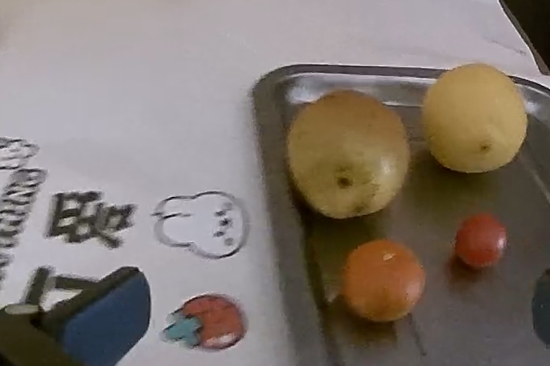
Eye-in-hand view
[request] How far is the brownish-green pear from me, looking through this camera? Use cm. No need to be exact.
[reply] 25 cm.
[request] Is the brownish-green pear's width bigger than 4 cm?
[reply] Yep.
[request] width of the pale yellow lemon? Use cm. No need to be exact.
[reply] 6 cm.
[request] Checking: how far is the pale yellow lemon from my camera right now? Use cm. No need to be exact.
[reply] 29 cm.
